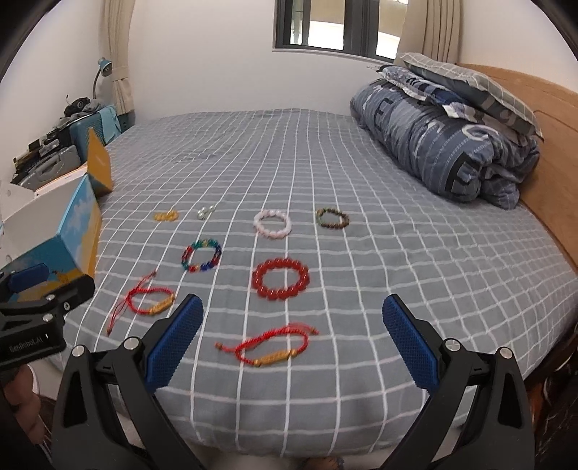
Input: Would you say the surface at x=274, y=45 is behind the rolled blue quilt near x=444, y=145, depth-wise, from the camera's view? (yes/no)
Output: Yes
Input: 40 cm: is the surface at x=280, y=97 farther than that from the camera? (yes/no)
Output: Yes
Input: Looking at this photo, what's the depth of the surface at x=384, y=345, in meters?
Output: About 0.222 m
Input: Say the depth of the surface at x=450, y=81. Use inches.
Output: About 17.2 in
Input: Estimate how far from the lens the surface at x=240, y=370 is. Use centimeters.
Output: About 19.3 cm
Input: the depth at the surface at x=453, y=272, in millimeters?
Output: About 304 mm
